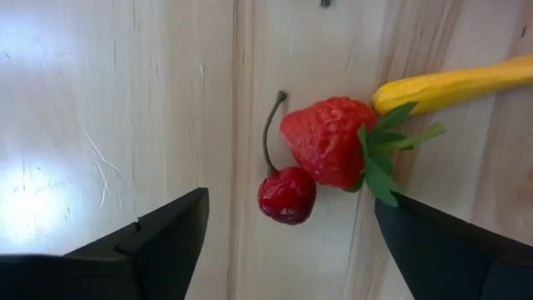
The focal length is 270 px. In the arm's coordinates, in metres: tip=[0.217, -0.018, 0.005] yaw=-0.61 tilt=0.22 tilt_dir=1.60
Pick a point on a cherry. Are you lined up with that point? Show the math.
Cherry: at (287, 188)
Going straight down, the gripper lands at: (293, 199)
Error right in the picture ≈ -0.002 m
Error up in the picture ≈ 0.007 m
Picture right, in the arm's axes = (cos(yaw), sin(yaw)) = (cos(-0.61), sin(-0.61)) = (0.820, -0.573)
Picture up, in the arm's axes = (-sin(yaw), cos(yaw)) = (0.573, 0.820)
Move = error right · picture right + error up · picture up = -0.002 · (0.820, -0.573) + 0.007 · (0.573, 0.820) = (0.002, 0.007) m
Target = tip + move = (0.217, -0.018) + (0.002, 0.007) = (0.219, -0.011) m
Length of the move = √(0.002² + 0.007²) = 0.007 m
Lined up (within 0.02 m)? 0.007 < 0.02, so yes
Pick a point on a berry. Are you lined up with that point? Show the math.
Berry: at (319, 128)
Going straight down, the gripper lands at: (293, 199)
Error right in the picture ≈ 0.008 m
Error up in the picture ≈ 0.030 m
Picture right, in the arm's axes = (cos(yaw), sin(yaw)) = (cos(-0.61), sin(-0.61)) = (0.820, -0.573)
Picture up, in the arm's axes = (-sin(yaw), cos(yaw)) = (0.573, 0.820)
Move = error right · picture right + error up · picture up = 0.008 · (0.820, -0.573) + 0.030 · (0.573, 0.820) = (0.024, 0.020) m
Target = tip + move = (0.217, -0.018) + (0.024, 0.020) = (0.241, 0.002) m
Length of the move = √(0.024² + 0.020²) = 0.031 m
Lined up (within 0.02 m)? 0.031 ≥ 0.02, so no
